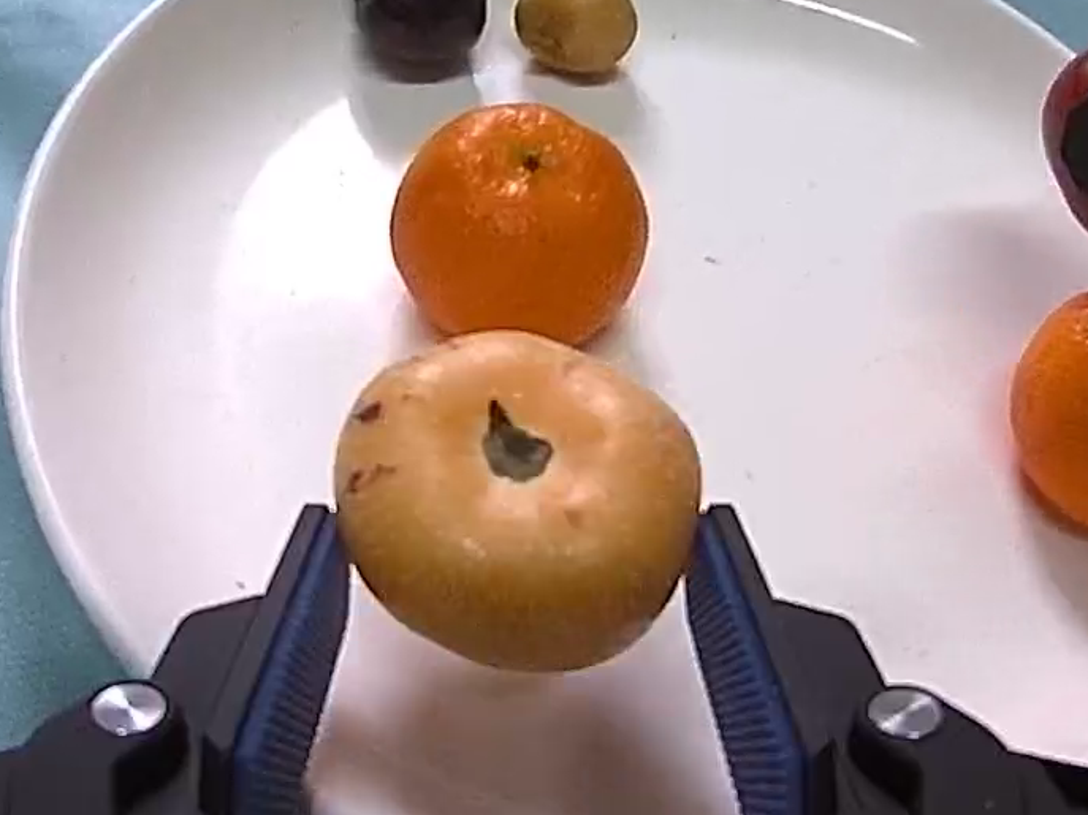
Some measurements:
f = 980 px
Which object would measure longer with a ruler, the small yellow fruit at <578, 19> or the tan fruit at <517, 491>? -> The tan fruit
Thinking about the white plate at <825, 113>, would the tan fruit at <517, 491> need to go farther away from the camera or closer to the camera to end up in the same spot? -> Farther
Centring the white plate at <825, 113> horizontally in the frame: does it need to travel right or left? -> Left
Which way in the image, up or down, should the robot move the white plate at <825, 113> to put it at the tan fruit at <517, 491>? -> Down
